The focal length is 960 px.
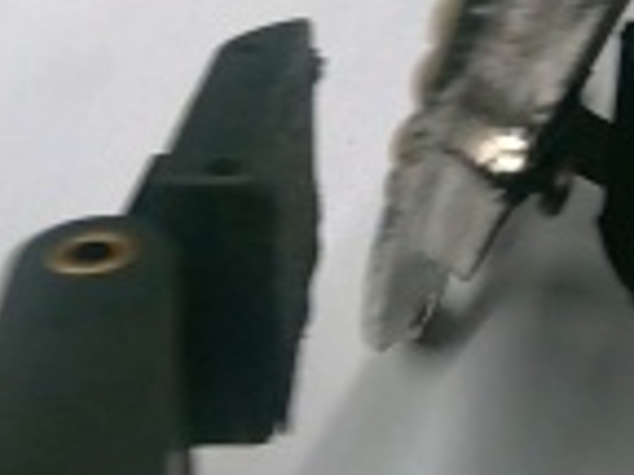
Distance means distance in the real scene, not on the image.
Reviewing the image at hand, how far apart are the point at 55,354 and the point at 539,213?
0.411 ft

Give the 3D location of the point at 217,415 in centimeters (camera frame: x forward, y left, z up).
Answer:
(9.2, 0.9, -1.6)

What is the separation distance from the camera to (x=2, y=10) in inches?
10.53

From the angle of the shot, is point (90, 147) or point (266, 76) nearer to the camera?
point (266, 76)

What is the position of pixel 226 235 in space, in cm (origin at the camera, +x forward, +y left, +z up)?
(8.3, 0.7, 0.0)

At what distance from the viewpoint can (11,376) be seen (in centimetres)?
6.4

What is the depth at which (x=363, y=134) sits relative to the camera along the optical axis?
0.661ft

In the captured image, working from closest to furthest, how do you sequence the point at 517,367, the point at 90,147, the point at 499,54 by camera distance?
the point at 499,54, the point at 517,367, the point at 90,147

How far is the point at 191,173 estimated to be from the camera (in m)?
0.083

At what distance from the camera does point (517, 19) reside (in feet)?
0.289

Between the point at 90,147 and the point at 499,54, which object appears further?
the point at 90,147

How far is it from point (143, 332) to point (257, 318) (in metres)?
0.020

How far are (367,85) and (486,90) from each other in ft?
0.386

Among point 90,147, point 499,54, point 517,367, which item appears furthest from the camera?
point 90,147

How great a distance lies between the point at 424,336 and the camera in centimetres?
16.8

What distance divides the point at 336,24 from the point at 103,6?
2.72 inches

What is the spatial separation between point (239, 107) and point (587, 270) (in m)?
0.093

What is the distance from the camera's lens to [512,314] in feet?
0.543

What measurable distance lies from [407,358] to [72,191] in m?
0.090

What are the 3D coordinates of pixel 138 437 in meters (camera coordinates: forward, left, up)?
(0.059, 0.010, -0.012)

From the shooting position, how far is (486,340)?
16.4 centimetres

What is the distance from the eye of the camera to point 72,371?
6.5cm
